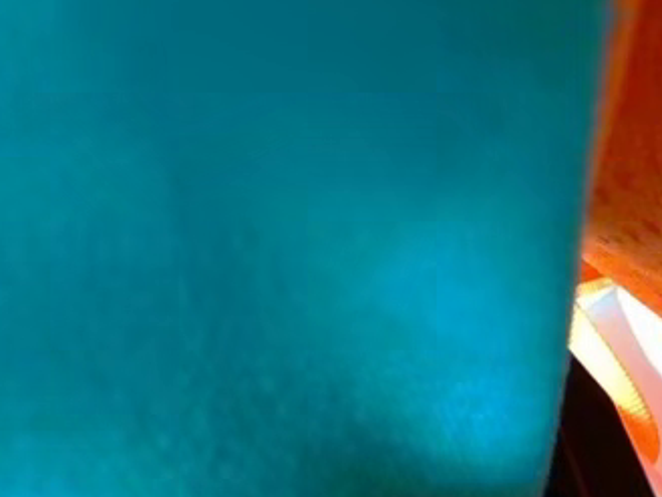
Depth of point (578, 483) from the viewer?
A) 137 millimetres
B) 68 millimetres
B
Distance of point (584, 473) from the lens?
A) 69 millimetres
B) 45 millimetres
A
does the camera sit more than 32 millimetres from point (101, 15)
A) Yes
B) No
A
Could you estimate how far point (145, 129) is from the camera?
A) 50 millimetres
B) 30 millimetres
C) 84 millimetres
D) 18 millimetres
A
